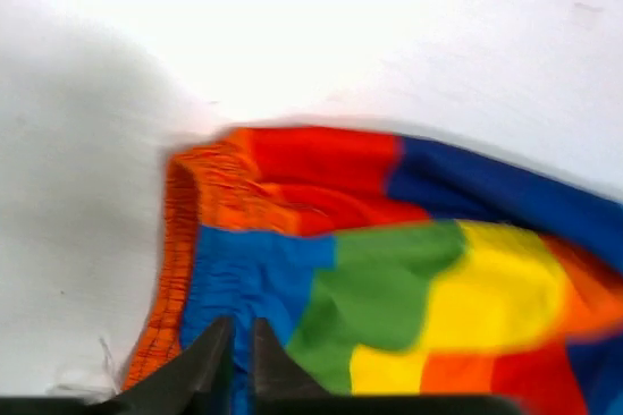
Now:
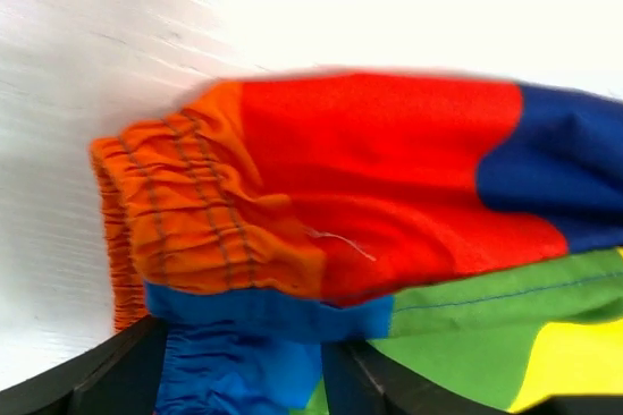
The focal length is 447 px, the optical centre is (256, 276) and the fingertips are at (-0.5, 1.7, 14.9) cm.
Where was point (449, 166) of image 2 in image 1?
[365, 175]
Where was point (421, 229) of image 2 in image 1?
[351, 205]
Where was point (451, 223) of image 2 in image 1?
[366, 202]
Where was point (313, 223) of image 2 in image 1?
[292, 199]
